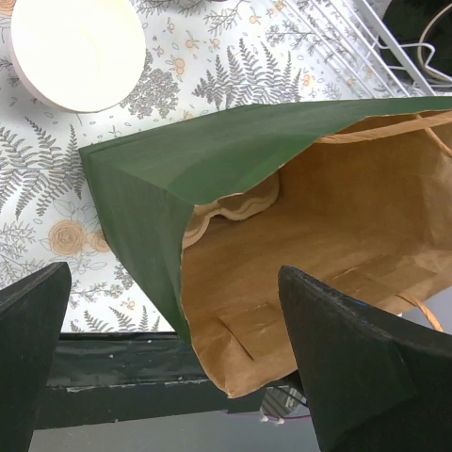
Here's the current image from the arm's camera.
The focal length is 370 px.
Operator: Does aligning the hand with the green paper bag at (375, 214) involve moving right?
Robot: yep
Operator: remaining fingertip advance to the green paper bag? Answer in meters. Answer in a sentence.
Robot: Ignoring sideways offset, the green paper bag is ahead of the fingertips along the gripper's axis by 0.135 m.
